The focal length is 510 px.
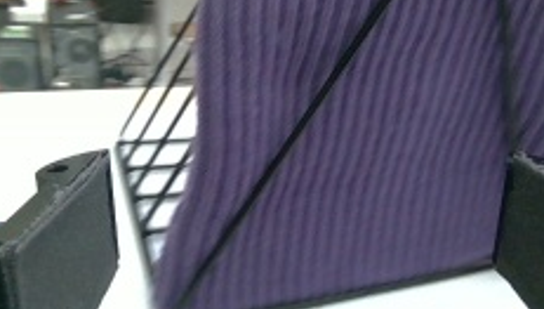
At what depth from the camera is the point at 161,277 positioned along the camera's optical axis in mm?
205

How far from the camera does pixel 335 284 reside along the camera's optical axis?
0.771ft

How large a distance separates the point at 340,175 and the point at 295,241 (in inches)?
1.33

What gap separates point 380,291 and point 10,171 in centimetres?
22.3

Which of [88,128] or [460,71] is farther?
[88,128]

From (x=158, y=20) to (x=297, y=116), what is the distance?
1.740m

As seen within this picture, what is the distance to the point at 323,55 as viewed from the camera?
177mm

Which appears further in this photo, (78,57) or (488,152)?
(78,57)

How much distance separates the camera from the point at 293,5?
165 millimetres

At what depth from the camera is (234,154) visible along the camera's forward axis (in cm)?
17.9

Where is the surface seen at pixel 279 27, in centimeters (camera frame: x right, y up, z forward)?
(0.2, 4.1, 16.6)

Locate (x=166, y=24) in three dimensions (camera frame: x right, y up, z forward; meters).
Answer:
(-0.380, 0.463, 1.817)

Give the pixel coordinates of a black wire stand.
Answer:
[158, 156]

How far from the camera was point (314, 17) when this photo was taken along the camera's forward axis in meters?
0.168

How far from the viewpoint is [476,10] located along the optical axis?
0.191 metres

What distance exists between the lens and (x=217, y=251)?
0.196 m

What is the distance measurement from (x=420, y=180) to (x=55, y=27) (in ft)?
4.947

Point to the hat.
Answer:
(415,86)

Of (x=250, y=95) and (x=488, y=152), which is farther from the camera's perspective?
(x=488, y=152)
